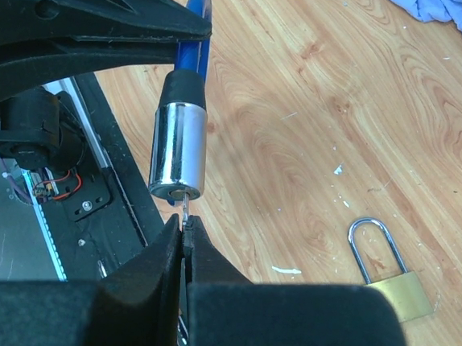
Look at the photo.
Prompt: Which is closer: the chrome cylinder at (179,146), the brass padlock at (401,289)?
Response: the chrome cylinder

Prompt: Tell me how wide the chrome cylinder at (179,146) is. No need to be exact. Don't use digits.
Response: two centimetres

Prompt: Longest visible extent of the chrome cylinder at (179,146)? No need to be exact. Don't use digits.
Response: four centimetres

